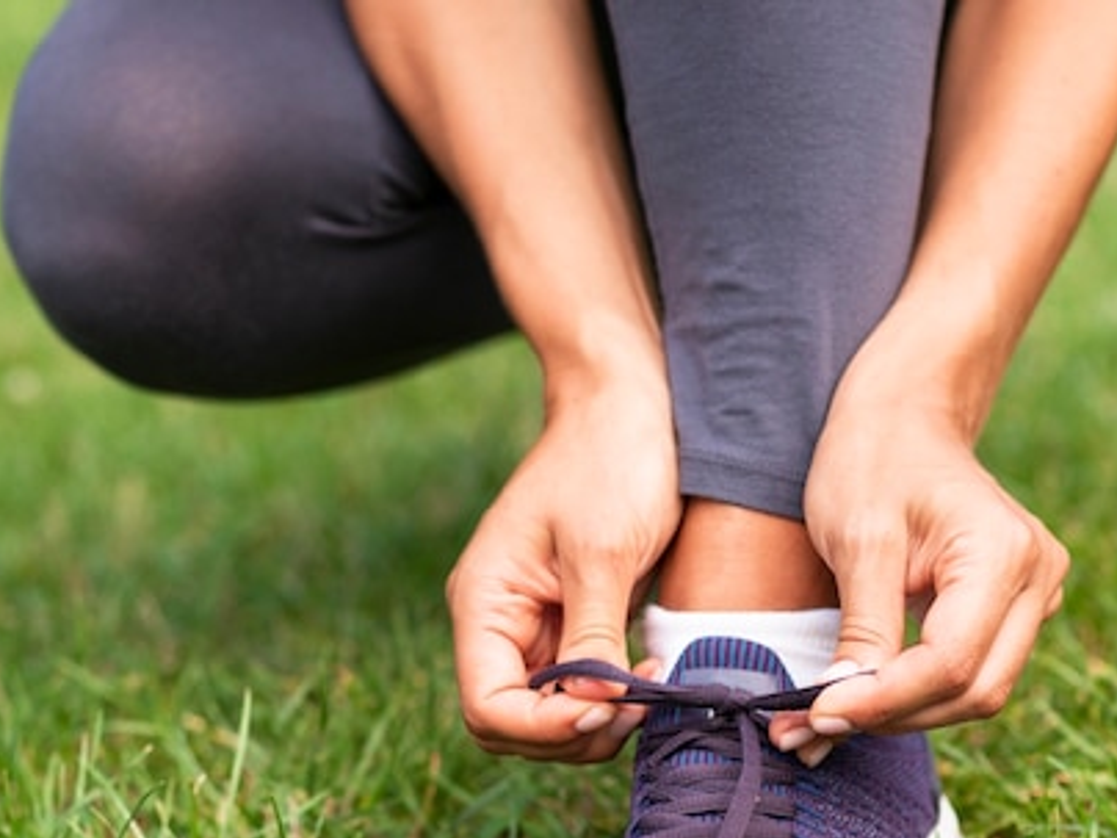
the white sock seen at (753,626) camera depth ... 110.5 cm
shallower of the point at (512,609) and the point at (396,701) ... the point at (512,609)
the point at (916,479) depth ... 107.5 cm
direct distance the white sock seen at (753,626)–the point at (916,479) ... 8.4 cm
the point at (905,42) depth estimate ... 114.6 cm
